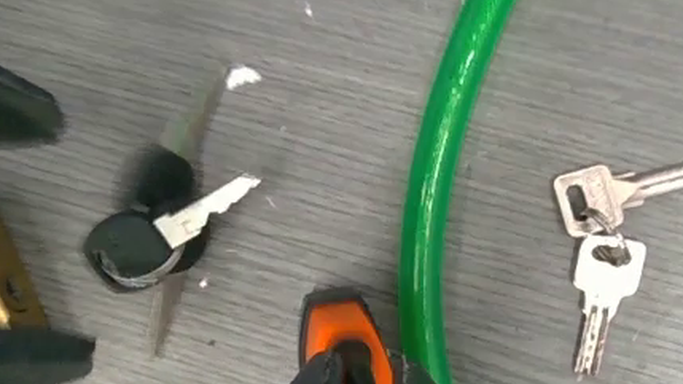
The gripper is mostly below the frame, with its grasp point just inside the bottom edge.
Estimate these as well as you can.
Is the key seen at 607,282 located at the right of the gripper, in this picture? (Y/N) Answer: Y.
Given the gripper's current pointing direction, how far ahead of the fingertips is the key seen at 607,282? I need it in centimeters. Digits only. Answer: 4.3
